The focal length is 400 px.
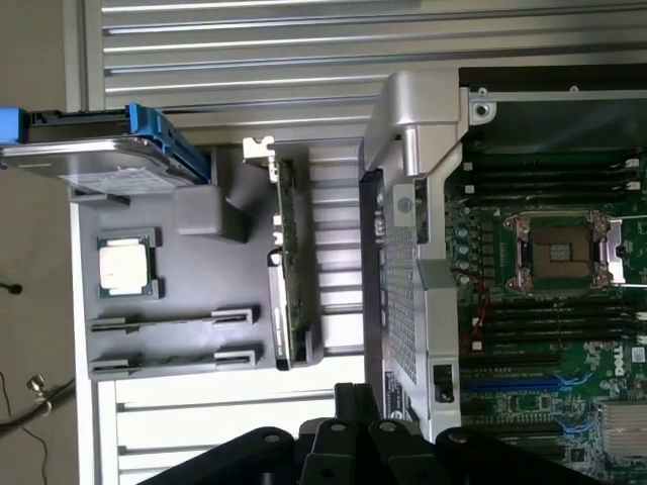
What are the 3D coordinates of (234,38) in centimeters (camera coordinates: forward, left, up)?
(38.7, 8.7, 20.4)

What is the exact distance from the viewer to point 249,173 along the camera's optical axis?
0.374 meters

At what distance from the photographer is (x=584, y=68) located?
21.2 centimetres

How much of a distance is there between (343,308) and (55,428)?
128.0 centimetres

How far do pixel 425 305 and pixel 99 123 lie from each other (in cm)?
20.8

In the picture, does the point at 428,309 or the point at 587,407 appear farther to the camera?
the point at 587,407

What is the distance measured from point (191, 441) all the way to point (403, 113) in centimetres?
34.1

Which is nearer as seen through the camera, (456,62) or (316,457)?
(316,457)

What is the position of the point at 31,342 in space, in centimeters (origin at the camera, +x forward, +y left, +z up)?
(120.6, 89.1, -29.1)

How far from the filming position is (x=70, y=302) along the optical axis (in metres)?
1.212

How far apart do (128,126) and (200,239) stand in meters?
0.159

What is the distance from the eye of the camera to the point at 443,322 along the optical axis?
0.206m

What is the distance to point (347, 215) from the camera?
38.0 cm

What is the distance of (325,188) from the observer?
381 millimetres

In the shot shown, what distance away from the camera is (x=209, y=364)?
35.3 centimetres

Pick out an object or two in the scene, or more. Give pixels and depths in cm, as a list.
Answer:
- green expansion card (288,274): 29.6 cm
- hard drive (100,168): 26.1 cm
- loose CPU (126,267): 35.4 cm
- grey tray (202,217): 23.3 cm

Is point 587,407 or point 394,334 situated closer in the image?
point 394,334

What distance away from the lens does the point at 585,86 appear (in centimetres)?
21.3
